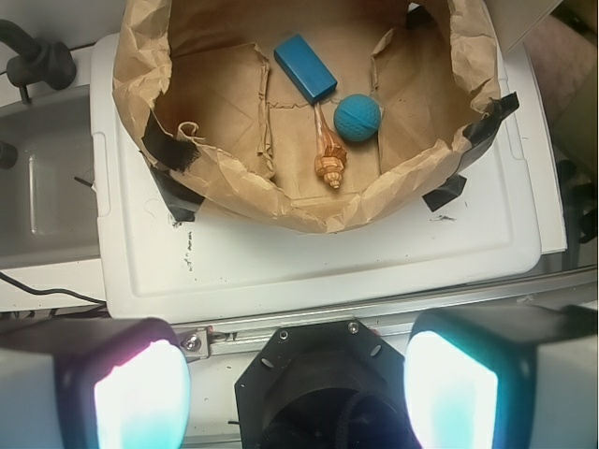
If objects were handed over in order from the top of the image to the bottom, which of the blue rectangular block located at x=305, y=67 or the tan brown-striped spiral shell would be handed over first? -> The blue rectangular block.
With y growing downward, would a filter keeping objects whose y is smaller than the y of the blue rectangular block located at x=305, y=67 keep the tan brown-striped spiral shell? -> No.
